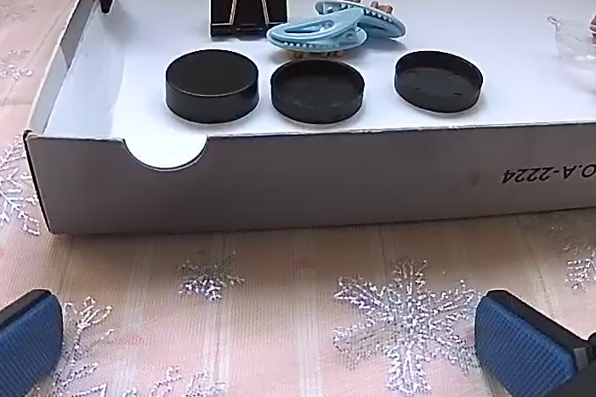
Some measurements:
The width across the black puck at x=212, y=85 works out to 3.2 centimetres.
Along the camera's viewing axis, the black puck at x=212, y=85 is 22.2 centimetres out.
